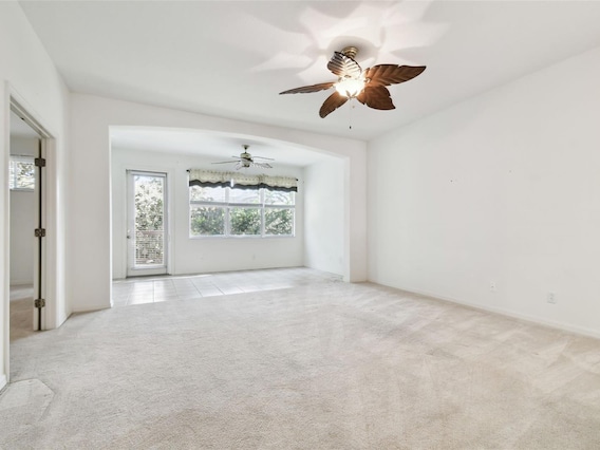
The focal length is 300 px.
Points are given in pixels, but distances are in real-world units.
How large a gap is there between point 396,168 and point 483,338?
308cm

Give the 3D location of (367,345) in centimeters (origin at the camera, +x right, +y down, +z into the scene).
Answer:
(60, 107, 264)

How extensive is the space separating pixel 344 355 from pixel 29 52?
11.8 feet

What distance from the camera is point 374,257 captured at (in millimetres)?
5613

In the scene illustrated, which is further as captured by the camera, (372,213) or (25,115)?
(372,213)

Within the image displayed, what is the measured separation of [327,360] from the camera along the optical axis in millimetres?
2364

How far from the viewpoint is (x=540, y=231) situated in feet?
10.5

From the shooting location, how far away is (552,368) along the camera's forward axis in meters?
2.21

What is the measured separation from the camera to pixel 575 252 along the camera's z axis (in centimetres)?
293

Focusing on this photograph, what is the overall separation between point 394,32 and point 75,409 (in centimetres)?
352

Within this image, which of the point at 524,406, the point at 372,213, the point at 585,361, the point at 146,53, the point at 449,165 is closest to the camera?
the point at 524,406

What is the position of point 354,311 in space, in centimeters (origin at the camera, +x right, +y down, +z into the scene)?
(68, 108, 373)

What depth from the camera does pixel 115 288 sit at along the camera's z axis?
204 inches

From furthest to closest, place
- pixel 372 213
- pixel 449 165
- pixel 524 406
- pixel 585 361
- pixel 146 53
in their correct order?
pixel 372 213, pixel 449 165, pixel 146 53, pixel 585 361, pixel 524 406

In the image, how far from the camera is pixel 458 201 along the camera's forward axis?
406 cm

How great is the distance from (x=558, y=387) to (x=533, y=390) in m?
0.20

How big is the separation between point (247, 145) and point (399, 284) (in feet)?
12.5

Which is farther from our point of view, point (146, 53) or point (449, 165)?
point (449, 165)

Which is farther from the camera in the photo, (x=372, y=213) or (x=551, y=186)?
(x=372, y=213)

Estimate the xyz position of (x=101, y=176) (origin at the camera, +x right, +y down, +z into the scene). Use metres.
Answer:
(-2.56, -0.62, 3.90)

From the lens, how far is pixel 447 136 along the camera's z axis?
4.20 m

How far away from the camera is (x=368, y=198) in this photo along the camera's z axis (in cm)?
578

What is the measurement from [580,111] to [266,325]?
3830mm
